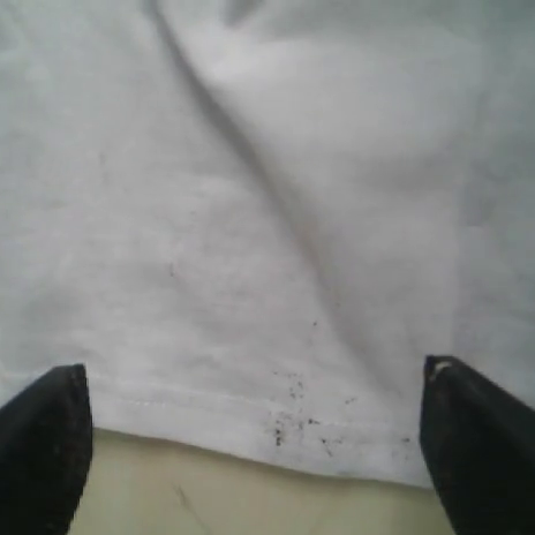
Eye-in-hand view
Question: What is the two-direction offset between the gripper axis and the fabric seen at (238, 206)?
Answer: 0.4 cm to the left; 2.6 cm up

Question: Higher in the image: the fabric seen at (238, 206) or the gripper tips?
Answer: The fabric seen at (238, 206)

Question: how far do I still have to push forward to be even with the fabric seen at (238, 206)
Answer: 5.8 cm

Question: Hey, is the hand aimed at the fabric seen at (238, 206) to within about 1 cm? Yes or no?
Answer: No

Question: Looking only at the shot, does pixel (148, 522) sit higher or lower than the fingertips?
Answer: Lower

